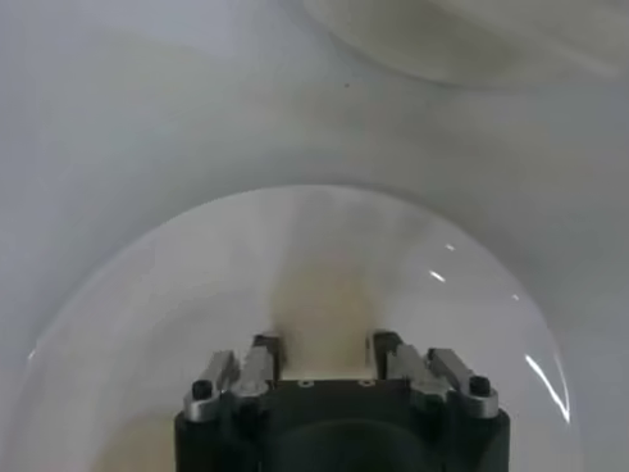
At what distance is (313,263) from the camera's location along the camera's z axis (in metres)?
0.231

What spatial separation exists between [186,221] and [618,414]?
29.5cm

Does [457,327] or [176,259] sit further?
[457,327]

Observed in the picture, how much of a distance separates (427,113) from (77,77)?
198 mm

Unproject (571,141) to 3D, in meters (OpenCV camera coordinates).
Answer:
(0.163, -0.059, 0.269)

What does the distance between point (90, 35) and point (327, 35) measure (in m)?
0.131

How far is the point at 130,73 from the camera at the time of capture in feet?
0.753

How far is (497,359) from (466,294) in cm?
4.4

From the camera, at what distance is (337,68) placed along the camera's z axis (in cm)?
24.7

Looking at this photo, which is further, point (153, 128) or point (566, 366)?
point (566, 366)

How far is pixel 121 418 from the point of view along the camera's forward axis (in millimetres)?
222

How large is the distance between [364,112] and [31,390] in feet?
0.760

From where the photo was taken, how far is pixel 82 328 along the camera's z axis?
20.8 cm

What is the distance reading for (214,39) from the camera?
0.236 m

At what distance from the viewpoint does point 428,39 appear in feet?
0.831

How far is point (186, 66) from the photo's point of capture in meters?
0.234

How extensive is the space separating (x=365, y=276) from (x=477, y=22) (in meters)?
0.169

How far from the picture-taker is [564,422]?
25.2 cm

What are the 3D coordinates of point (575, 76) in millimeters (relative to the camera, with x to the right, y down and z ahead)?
(166, -101, 270)

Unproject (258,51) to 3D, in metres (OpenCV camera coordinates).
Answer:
(-0.032, -0.104, 0.240)
